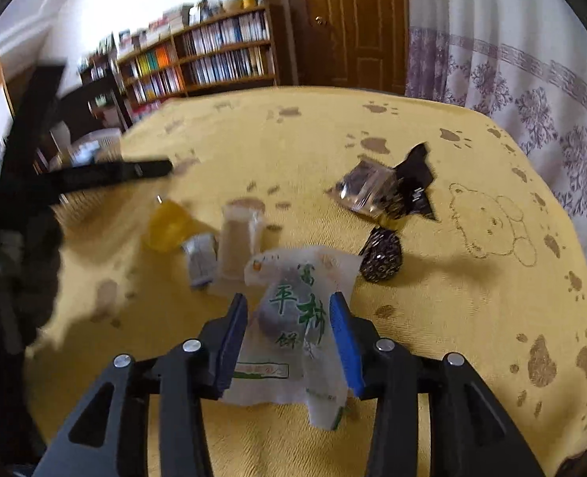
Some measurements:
Where in the image can you see the small silver packet?
(199,257)
In the actual world, the point at (199,155) is how far from the point at (431,56) (cm)?
128.2 cm
How far from the camera would you say the point at (403,252) is (cm)?
17.1 cm
